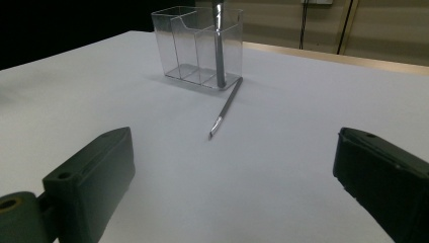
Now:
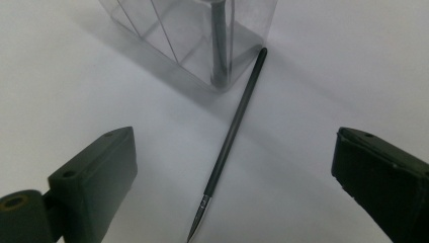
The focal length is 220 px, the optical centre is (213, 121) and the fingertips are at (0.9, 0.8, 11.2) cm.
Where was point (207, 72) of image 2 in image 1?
[216, 81]
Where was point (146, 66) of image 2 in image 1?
[184, 88]
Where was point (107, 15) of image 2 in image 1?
[163, 75]
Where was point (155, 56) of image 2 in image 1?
[188, 86]
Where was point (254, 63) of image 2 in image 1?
[235, 83]
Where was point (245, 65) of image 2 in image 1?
[231, 83]
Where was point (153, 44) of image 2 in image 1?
[188, 79]
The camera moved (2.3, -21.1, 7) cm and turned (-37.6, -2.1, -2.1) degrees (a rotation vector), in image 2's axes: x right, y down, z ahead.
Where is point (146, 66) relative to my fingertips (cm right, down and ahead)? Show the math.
Same point in image 1: (184, 88)
Lens distortion: small
Corrected for the turn = (184, 88) rotated by (37.6, 2.1, 2.1) degrees = (187, -109)
Parallax in y = -109 − 66 = -175 px
Pixels from centre = -109 − 121 = -230 px
Depth = (focal length × move down − pixels from centre × move ahead) ÷ parallax = (220 × (-21.1) − (-230) × 7) ÷ (-175) = (-4642 − (-1610)) ÷ (-175) = -3032 ÷ (-175) = 17.3 cm
Right of the camera = (x − centre x) × depth ÷ focal length = (146 − 213) × 17.3 ÷ 220 = -5.3 cm
Down from the camera = (y − centre y) × depth ÷ focal length = (66 − 121) × 17.3 ÷ 220 = -4.3 cm
From the fingertips = (right, down, depth) − fingertips = (-5.3, -4.3, 17.3) − (0.9, 0.8, 11.2) = (-6.2, -5.1, 6.1) cm
Between the fingers? no
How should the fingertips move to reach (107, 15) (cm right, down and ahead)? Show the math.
Same point in image 1: (163, 75)
Lens distortion: small
Corrected for the turn = (163, 75) rotated by (37.6, 2.1, 2.1) degrees = (155, -137)
Parallax in y = -137 − 15 = -152 px
Pixels from centre = -137 − 121 = -258 px
Depth = (focal length × move down − pixels from centre × move ahead) ÷ parallax = (220 × (-21.1) − (-258) × 7) ÷ (-152) = (-4642 − (-1806)) ÷ (-152) = -2836 ÷ (-152) = 18.7 cm
Right of the camera = (x − centre x) × depth ÷ focal length = (107 − 213) × 18.7 ÷ 220 = -9.0 cm
Down from the camera = (y − centre y) × depth ÷ focal length = (15 − 121) × 18.7 ÷ 220 = -9.0 cm
From the fingertips = (right, down, depth) − fingertips = (-9.0, -9.0, 18.7) − (0.9, 0.8, 11.2) = (-9.9, -9.8, 7.5) cm
Between the fingers? no
